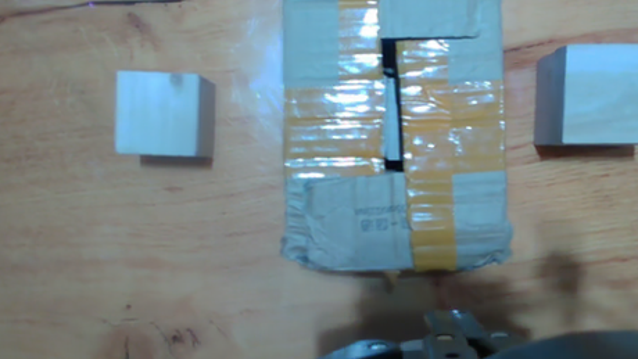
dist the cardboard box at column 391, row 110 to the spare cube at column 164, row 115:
0.148 m
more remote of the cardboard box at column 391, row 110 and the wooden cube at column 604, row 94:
the wooden cube
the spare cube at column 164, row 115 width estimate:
0.061 m
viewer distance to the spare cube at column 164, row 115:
0.381 m
